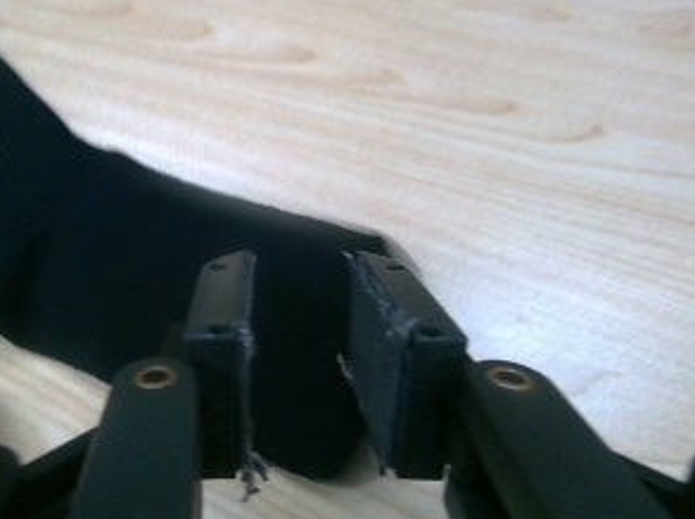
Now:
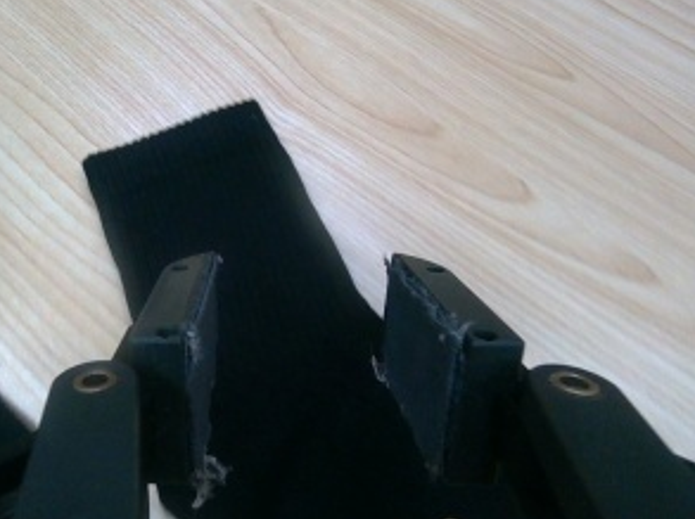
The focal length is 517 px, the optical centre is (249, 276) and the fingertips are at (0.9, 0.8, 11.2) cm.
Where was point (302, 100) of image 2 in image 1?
[12, 19]
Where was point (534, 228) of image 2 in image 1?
[217, 50]
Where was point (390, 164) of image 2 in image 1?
[95, 42]
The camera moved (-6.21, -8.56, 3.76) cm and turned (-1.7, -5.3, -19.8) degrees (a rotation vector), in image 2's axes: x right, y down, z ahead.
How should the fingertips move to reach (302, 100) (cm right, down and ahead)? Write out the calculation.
Same point in image 1: (12, 19)
Lens distortion: small
Corrected for the turn = (12, 19) rotated by (1.7, 5.3, 19.8) degrees = (164, -49)
Disparity in y = -49 − 100 = -149 px
Pixels from centre = -49 − 276 = -325 px
Depth = (focal length × move down − pixels from centre × move ahead) / disparity = (517 × (-8.56) − (-325) × 3.76) / (-149) = (-4425.52 − (-1222)) / (-149) = -3203.52 / (-149) = 21.5 cm
Right of the camera = (x − centre x) × depth / focal length = (302 − 249) × 21.5 / 517 = 2.2 cm
Down from the camera = (y − centre y) × depth / focal length = (100 − 276) × 21.5 / 517 = -7.3 cm
From the fingertips = (right, down, depth) − fingertips = (2.2, -7.3, 21.5) − (0.9, 0.8, 11.2) = (1.3, -8.1, 10.3) cm
If I closed now, would that point be between the fingertips? no
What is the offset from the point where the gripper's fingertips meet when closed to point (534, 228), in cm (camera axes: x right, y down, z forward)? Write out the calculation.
Same point in image 1: (217, 50)
Lens distortion: small
Corrected for the turn = (217, 50) rotated by (1.7, 5.3, 19.8) degrees = (346, 41)
Disparity in x = 346 − 534 = -188 px
Pixels from centre = 346 − 249 = 97 px
Depth = (focal length × move right − pixels from centre × move ahead) / disparity = (517 × (-6.21) − 97 × 3.76) / (-188) = (-3210.57 − 364.72) / (-188) = -3575.29 / (-188) = 19.0 cm
Right of the camera = (x − centre x) × depth / focal length = (534 − 249) × 19.0 / 517 = 10.5 cm
Down from the camera = (y − centre y) × depth / focal length = (228 − 276) × 19.0 / 517 = -1.8 cm
From the fingertips = (right, down, depth) − fingertips = (10.5, -1.8, 19.0) − (0.9, 0.8, 11.2) = (9.6, -2.6, 7.8) cm
If I closed now, would that point be between the fingertips? no
